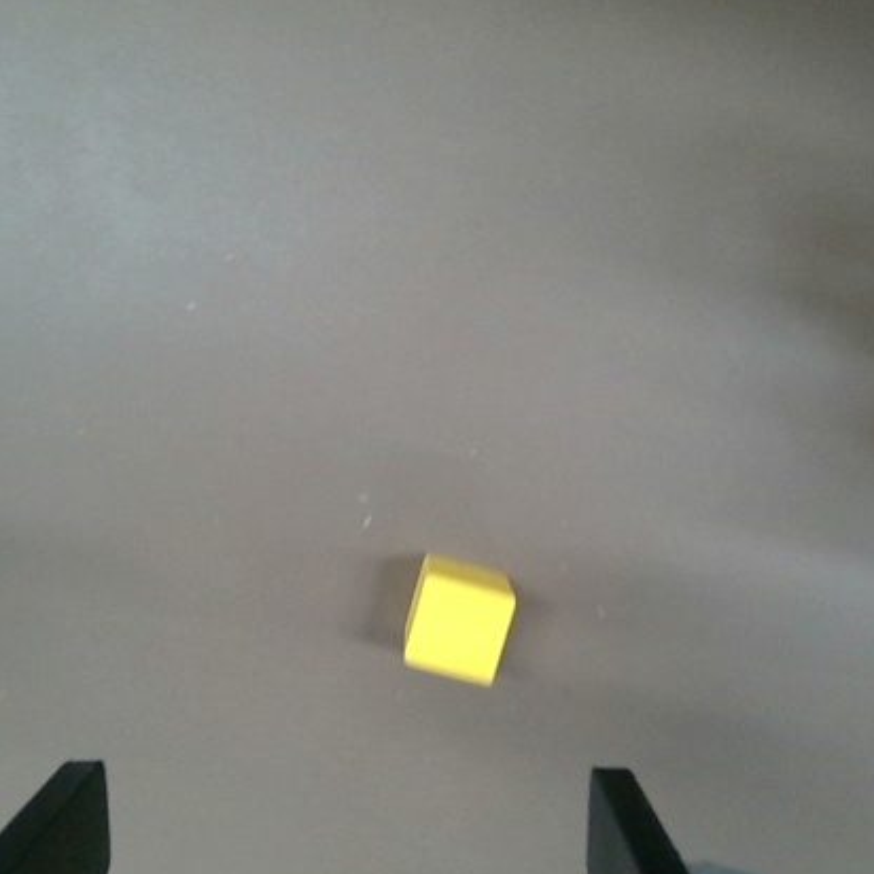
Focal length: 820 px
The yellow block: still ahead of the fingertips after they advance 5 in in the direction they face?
yep
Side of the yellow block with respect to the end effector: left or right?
right
